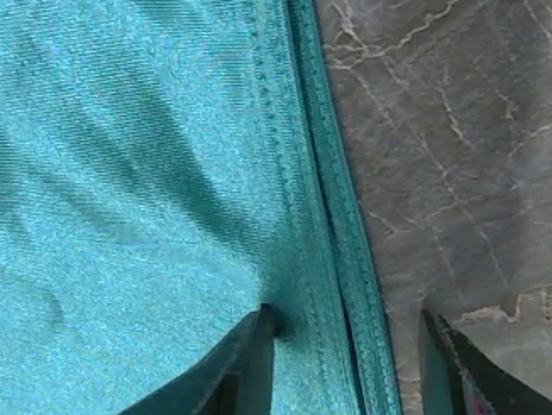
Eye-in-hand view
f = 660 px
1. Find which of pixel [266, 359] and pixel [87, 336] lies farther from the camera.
Pixel [87, 336]
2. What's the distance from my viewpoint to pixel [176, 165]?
0.138m
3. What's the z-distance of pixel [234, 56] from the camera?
0.125m
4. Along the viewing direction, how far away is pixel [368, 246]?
0.140m
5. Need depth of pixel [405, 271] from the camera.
0.142m
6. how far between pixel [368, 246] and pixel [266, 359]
0.032m
